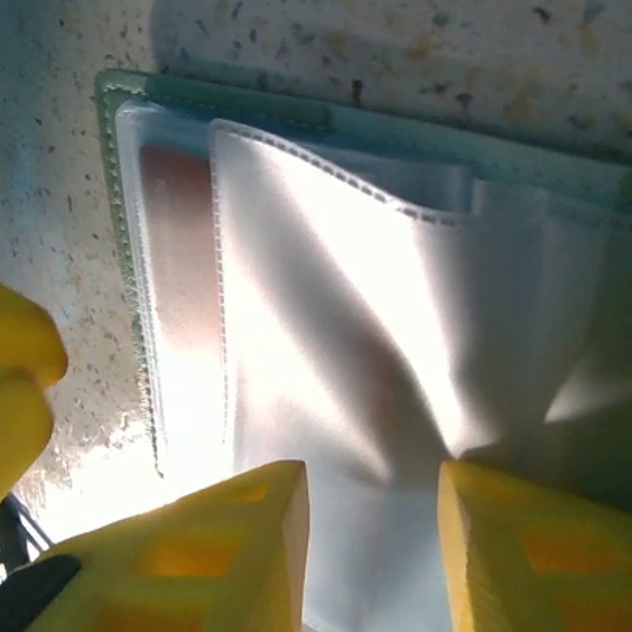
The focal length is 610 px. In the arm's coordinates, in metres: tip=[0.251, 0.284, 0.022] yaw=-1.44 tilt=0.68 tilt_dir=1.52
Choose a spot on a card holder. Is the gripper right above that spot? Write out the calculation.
Card holder: pixel (122, 181)
Spot straight below the gripper: (396, 471)
Error right in the picture ≈ -0.078 m
Error up in the picture ≈ 0.036 m
Picture right, in the arm's axes = (cos(yaw), sin(yaw)) = (cos(-1.44), sin(-1.44)) = (0.130, -0.991)
Picture up, in the arm's axes = (-sin(yaw), cos(yaw)) = (0.991, 0.130)
Move = error right × picture right + error up × picture up = -0.078 × (0.130, -0.991) + 0.036 × (0.991, 0.130) = (0.026, 0.082) m
New position = tip + move = (0.251, 0.284) + (0.026, 0.082) = (0.277, 0.366) m
Length of the move = √(0.026² + 0.082²) = 0.086 m
Lined up (within 0.02 m)? 0.086 ≥ 0.02, so no
